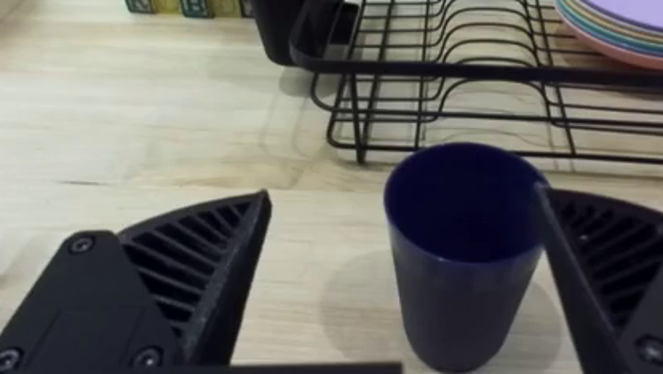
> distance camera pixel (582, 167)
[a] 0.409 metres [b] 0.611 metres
[a] 0.409 metres
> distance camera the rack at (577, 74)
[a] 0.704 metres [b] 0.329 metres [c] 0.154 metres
[b] 0.329 metres
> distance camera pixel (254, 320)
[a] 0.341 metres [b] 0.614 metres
[a] 0.341 metres
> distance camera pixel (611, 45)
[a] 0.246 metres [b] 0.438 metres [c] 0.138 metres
[b] 0.438 metres
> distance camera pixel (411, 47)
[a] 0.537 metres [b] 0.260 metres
[a] 0.537 metres
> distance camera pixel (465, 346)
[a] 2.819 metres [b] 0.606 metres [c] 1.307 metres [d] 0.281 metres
[d] 0.281 metres
